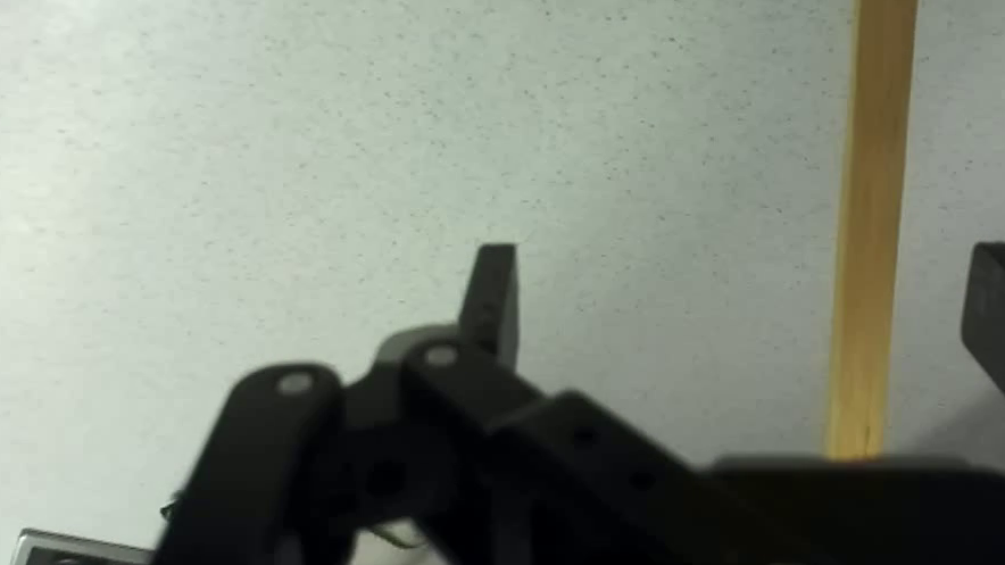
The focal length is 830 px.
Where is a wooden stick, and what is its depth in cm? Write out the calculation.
Position in the image: (874, 194)
Edges: (850, 103), (908, 107)
Size in the image = √((908 - 850)² + (107 - 103)²) = 58 px
Actual size ≈ 1.4 cm
Depth = focal length × actual size / size in the image = 830 × 1.4 / 58 = 20.0 cm
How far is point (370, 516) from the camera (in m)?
0.115
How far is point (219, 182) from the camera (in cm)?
39.4
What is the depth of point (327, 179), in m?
0.396
